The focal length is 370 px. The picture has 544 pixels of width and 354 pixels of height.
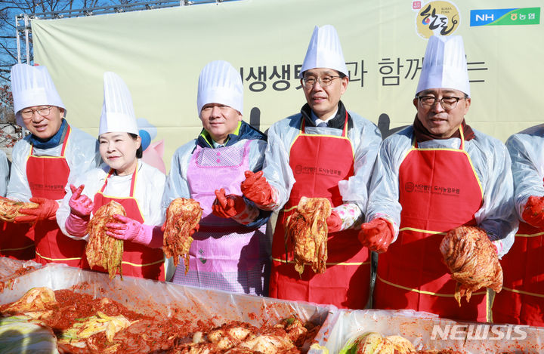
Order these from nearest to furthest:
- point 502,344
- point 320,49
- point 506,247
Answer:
point 502,344, point 506,247, point 320,49

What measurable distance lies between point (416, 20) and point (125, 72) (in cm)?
378

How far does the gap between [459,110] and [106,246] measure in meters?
2.39

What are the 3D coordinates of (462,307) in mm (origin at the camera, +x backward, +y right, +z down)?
(-2209, 1153, 790)

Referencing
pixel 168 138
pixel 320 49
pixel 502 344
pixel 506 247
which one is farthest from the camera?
pixel 168 138

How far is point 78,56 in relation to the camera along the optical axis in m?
5.27

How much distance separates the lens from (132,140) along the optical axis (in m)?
2.92

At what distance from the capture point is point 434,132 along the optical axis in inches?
87.5

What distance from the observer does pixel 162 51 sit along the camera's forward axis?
16.0 ft

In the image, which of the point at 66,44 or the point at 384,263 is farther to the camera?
the point at 66,44

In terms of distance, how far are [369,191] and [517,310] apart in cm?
117

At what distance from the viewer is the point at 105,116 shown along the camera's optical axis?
282cm

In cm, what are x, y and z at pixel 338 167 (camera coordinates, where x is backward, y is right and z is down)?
(-248, 45, -6)

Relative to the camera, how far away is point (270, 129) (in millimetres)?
2682

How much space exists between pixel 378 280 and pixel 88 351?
183 cm

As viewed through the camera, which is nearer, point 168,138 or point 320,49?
point 320,49

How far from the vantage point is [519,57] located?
3.78 meters

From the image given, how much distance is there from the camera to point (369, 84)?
421 centimetres

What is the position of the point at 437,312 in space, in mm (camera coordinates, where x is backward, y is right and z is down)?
(-2246, 1019, 836)

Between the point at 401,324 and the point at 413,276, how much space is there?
1.37 ft

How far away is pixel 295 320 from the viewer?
6.77 ft

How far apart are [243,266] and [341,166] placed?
1016mm

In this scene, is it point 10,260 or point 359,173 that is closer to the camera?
point 359,173
